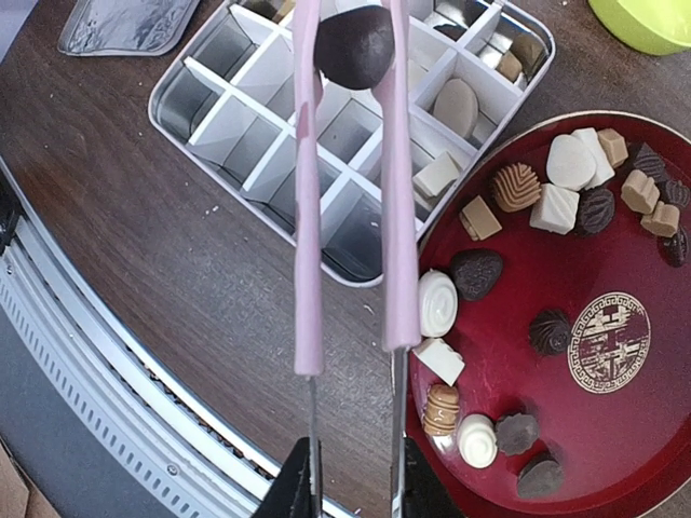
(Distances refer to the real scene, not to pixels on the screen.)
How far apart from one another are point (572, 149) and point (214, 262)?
24.5 centimetres

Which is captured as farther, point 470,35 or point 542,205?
point 542,205

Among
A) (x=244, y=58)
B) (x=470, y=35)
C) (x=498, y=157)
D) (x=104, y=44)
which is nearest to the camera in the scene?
(x=470, y=35)

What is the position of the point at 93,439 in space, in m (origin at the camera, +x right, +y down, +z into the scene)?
(-0.249, 0.177, 0.262)

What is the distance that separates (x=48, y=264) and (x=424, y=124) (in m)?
0.353

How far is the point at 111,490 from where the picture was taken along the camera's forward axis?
0.260m

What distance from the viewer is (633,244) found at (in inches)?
7.78

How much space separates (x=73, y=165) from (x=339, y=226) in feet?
0.863

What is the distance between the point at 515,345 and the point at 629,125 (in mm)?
164

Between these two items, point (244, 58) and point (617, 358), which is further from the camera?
point (244, 58)

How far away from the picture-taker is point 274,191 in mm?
225

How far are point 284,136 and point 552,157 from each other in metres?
0.157

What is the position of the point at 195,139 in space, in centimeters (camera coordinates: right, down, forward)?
(-8.8, -6.6, 18.9)

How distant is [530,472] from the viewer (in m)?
0.189

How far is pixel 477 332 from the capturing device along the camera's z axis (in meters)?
0.214

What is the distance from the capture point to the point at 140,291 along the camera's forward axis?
254 mm

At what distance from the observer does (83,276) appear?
264mm

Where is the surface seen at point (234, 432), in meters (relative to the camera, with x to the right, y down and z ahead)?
(-0.087, 0.131, 0.243)

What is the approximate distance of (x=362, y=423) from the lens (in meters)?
0.229

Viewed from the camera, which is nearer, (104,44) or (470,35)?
(470,35)

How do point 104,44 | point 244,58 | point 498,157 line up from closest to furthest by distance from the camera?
point 498,157 < point 244,58 < point 104,44

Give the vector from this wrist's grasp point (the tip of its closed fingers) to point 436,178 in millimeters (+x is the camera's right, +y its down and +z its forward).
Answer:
(43, -95, 91)

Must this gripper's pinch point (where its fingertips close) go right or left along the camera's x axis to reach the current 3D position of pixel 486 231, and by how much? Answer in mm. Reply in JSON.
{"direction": "right", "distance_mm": 74}

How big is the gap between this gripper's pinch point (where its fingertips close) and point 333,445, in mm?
160

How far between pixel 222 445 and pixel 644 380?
0.320m

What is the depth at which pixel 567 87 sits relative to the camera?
0.676 ft

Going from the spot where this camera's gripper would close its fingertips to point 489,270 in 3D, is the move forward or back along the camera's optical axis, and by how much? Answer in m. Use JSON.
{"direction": "forward", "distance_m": 0.105}
